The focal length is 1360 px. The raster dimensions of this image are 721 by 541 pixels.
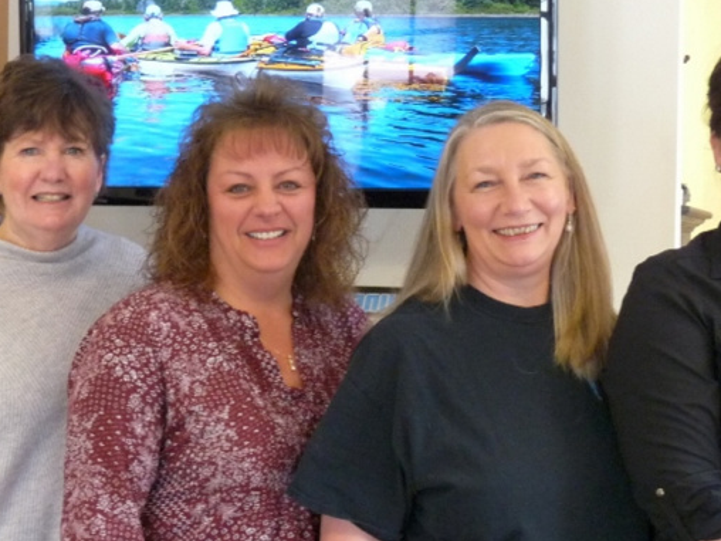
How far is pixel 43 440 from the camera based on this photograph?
190 cm

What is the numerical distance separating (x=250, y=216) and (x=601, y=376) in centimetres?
49

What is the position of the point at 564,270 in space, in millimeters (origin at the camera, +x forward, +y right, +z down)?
(1752, 261, 0)

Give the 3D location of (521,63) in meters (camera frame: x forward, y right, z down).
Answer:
(2.70, 0.32, -0.41)

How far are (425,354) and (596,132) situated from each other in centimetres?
132

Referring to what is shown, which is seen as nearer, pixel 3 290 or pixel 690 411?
pixel 690 411

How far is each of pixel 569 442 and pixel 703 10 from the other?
12.3 ft

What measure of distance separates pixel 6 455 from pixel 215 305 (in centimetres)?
38

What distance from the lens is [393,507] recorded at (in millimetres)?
1635

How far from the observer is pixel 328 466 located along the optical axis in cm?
163

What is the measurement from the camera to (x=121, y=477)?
1650 mm

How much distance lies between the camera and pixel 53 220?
6.47ft

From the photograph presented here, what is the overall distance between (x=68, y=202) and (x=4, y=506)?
447 mm

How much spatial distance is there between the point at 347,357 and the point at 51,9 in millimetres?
1411

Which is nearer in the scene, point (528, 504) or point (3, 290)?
point (528, 504)

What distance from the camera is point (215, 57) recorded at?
9.36 ft

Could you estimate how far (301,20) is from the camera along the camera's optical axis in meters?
2.82

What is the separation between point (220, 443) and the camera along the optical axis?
1.68 metres

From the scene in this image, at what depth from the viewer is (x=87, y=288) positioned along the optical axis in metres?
2.02

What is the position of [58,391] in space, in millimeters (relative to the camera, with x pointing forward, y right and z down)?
(1910, -428, 171)
